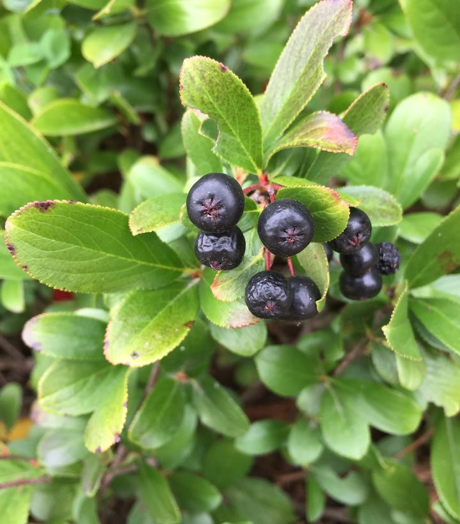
Estimate the real-world distance between the leaf with red margin near (317,135) and the green leaf near (87,249). Give it in millimeters. Format: JSON
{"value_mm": 45}
From the leaf with yellow tinge near (151,323), how far is the ripe black fruit near (215,202) (millimeters)? Format: JSON
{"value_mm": 34}
Tell me if the leaf with yellow tinge near (151,323) is beyond 70 mm from the camera. Format: JSON
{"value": true}
Which of the green leaf near (87,249) and pixel (356,177) is the camera farther from? Format: JSON
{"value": "pixel (356,177)"}
